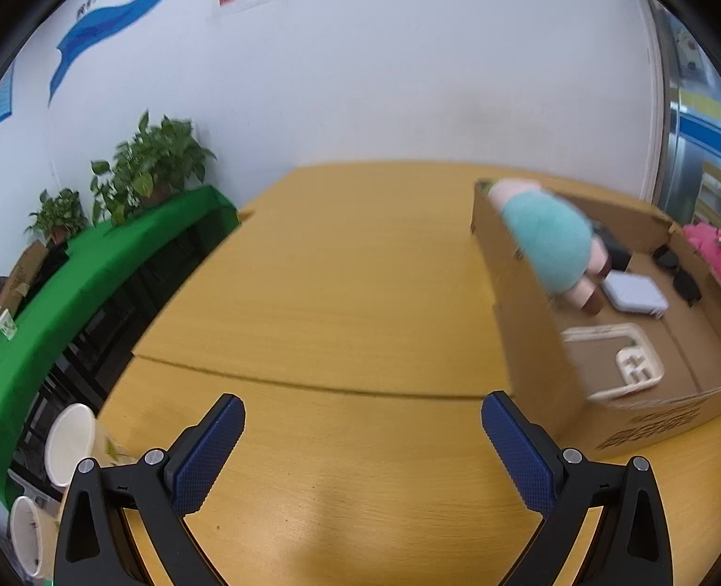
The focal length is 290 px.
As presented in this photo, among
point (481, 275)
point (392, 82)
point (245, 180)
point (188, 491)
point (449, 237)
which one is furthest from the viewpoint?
point (245, 180)

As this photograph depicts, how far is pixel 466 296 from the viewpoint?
0.924 ft

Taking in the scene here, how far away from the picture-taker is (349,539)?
12.0 centimetres

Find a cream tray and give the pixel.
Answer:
(613,355)

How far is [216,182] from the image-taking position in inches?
36.94

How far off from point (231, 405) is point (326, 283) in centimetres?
23.1

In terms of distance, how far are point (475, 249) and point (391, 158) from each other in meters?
0.594

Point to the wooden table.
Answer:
[342, 289]

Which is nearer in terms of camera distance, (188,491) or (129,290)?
(188,491)

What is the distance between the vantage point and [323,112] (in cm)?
75.1

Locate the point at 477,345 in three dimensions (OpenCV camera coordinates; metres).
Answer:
(0.101, 0.044, 0.229)

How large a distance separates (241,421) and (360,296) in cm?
20.8

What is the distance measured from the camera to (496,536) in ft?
0.351

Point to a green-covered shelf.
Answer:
[95, 275]

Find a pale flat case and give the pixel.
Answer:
[634,294]

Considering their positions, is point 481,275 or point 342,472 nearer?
point 342,472

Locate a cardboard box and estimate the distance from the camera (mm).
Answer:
(525, 313), 179 mm

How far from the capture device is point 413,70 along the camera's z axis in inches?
24.89

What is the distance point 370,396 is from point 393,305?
0.104 metres

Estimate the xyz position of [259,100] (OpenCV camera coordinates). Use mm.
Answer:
(-327, -631, 735)

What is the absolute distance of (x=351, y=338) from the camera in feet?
0.822

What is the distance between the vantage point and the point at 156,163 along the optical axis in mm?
662
